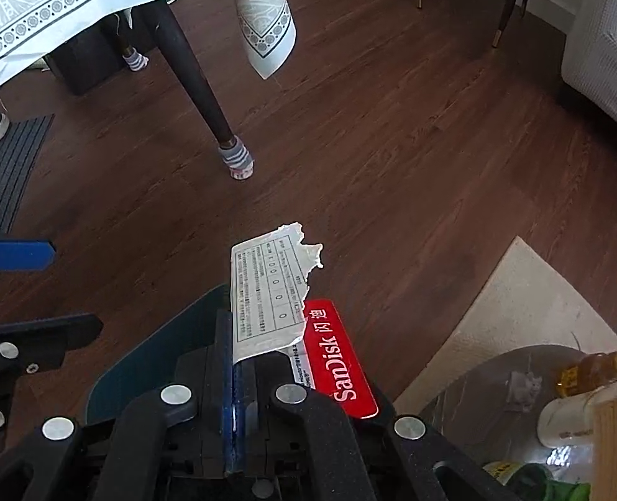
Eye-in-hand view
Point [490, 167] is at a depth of 761 mm.
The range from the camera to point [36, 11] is 228 mm.
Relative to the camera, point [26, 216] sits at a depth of 691 mm.
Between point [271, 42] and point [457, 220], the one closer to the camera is point [271, 42].
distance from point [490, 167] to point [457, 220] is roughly 176 mm
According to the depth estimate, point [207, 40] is 980 mm from the camera.
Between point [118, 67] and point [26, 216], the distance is 520 mm.
